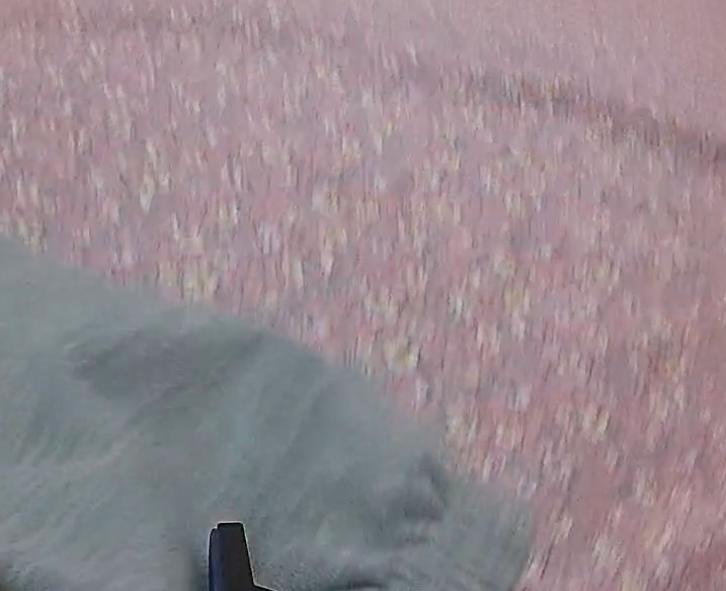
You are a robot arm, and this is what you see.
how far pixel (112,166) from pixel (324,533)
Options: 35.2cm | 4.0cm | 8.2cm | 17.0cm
17.0cm

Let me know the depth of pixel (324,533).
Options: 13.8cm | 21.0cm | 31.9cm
13.8cm

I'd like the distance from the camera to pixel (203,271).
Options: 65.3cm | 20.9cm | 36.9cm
20.9cm

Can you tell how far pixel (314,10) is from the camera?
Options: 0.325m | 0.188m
0.325m

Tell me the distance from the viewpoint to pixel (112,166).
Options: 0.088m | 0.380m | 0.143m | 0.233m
0.233m

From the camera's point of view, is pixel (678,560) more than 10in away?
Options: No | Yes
No

